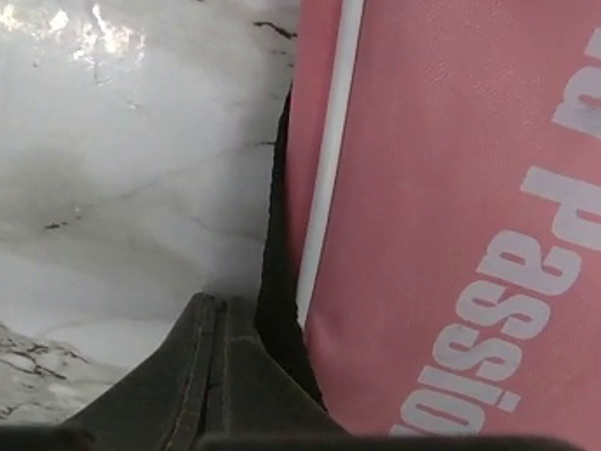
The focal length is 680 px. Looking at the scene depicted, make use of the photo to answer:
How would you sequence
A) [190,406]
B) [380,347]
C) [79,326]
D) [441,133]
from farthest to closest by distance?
[79,326], [380,347], [441,133], [190,406]

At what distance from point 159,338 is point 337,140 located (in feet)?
0.228

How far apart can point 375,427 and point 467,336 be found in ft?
0.099

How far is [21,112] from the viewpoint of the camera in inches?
4.99

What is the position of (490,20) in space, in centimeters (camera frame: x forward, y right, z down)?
(9.9, 2.7, -2.9)

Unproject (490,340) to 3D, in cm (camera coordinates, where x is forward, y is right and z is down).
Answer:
(12.3, 3.3, 2.0)

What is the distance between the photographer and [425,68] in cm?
10.3

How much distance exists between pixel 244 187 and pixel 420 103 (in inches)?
1.73

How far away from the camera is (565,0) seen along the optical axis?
0.316 ft

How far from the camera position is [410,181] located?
4.40 inches

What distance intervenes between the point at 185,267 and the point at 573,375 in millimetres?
78

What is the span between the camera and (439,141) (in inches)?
4.23

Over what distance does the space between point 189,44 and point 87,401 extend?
0.092 m

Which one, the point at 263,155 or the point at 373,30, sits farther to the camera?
the point at 263,155

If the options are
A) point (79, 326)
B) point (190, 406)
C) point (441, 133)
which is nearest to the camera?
point (190, 406)

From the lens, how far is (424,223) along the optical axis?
11.4 cm

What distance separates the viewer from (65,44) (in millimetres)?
121

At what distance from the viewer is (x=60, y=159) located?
0.132 m

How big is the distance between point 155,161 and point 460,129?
5.9 cm

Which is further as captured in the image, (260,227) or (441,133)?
(260,227)

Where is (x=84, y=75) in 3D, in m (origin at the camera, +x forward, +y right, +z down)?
(0.124, -0.040, -0.028)

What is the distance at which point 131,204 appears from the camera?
13.7 centimetres

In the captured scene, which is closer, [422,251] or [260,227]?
[422,251]
